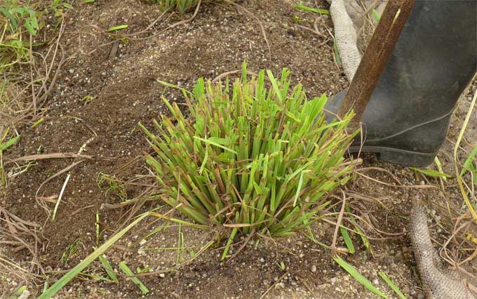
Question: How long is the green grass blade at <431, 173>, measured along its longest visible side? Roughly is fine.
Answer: 0.1 m

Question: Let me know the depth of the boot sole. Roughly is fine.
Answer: 1.6 m

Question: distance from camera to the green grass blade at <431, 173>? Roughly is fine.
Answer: 1.6 m

